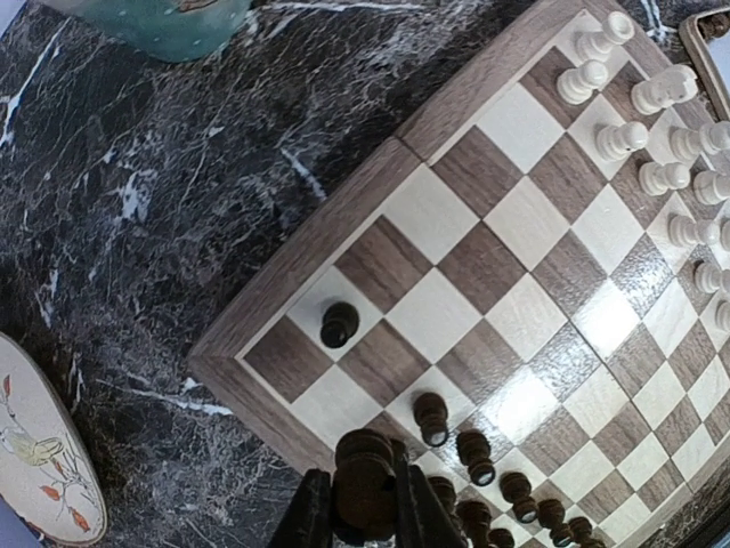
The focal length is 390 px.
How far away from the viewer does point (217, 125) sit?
189 millimetres

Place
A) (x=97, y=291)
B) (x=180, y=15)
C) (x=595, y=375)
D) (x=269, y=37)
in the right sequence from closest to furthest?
(x=180, y=15) → (x=595, y=375) → (x=269, y=37) → (x=97, y=291)

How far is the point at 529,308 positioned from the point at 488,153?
6.9 cm

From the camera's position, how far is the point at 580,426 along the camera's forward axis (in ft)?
0.53

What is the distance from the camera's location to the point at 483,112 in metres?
0.15

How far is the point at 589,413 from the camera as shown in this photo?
16.1 centimetres

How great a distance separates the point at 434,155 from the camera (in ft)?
0.51

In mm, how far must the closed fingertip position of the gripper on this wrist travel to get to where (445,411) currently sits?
78

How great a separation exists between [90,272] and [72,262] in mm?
19

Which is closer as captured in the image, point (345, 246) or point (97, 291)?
point (345, 246)

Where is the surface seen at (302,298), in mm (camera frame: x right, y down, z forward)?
(-22, 10, 166)

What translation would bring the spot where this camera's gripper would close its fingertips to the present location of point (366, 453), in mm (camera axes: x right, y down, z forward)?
(1, -6, 7)

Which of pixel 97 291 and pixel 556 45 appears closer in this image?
pixel 556 45

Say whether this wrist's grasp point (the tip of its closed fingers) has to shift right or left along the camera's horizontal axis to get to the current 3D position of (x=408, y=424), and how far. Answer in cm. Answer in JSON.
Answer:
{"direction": "right", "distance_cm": 2.2}

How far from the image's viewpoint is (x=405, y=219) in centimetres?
15.9

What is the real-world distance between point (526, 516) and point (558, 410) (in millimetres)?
53

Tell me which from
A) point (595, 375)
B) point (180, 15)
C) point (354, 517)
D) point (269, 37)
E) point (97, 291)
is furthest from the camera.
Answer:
point (97, 291)

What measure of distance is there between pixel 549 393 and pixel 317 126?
17.0 centimetres

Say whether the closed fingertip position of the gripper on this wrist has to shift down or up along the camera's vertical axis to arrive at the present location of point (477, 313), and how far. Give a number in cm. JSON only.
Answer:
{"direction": "up", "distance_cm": 3.8}

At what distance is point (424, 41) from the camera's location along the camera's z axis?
17.4cm

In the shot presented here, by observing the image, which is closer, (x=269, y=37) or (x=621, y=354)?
(x=621, y=354)

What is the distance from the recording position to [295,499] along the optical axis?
7.5cm

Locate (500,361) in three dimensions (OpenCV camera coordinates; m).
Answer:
(0.064, 0.038, 0.162)

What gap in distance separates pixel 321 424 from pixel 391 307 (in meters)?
0.06

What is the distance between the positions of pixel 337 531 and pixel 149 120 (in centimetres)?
22.0

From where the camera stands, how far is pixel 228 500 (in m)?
0.22

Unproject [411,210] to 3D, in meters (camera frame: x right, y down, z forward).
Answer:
(0.023, -0.027, 0.159)
